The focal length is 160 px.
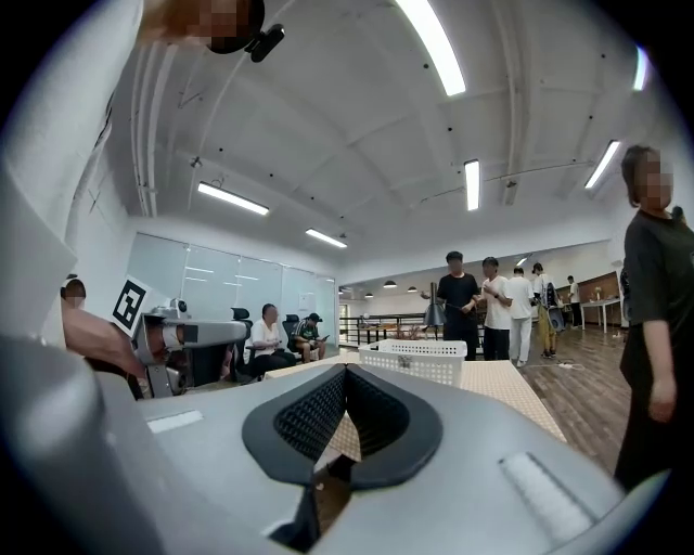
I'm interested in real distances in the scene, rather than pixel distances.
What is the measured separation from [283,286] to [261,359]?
243.9 cm

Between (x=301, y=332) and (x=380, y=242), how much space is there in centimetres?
337.8

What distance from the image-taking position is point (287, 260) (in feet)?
13.505

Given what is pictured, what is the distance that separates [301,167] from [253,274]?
2.420 meters

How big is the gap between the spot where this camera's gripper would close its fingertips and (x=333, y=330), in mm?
5211

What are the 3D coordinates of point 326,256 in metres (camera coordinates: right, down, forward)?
(-0.654, -0.730, 5.299)

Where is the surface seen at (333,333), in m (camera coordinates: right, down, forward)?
(-0.426, 1.734, 5.025)

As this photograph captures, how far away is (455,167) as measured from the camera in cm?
233.5

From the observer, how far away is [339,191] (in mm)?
3285

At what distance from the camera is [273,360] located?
1636mm

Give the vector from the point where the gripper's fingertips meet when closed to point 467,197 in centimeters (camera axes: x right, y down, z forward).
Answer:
(187.0, -130.0, 193.0)

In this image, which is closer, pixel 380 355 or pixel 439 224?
pixel 380 355

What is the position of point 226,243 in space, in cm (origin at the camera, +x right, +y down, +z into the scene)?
(-254.6, -74.5, 296.1)

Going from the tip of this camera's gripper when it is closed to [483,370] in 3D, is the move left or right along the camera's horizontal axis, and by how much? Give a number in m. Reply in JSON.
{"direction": "right", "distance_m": 0.749}

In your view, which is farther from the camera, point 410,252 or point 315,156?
point 410,252

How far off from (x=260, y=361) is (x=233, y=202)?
2.405 m

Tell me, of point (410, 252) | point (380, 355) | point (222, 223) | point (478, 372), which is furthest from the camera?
point (410, 252)

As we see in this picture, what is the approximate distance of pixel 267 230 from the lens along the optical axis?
3.764 meters

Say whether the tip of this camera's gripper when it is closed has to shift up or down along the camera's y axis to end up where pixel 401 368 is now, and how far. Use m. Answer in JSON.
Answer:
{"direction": "down", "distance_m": 0.213}

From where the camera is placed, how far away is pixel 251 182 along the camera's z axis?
8.808ft

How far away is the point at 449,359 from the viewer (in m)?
0.363

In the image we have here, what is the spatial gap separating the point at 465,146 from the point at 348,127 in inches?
74.78

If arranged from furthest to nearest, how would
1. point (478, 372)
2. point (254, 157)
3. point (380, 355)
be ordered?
point (254, 157)
point (478, 372)
point (380, 355)

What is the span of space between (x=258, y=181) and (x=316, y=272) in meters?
2.836

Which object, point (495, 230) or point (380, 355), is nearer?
point (380, 355)

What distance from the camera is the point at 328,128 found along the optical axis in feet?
6.255

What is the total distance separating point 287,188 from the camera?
120.11 inches
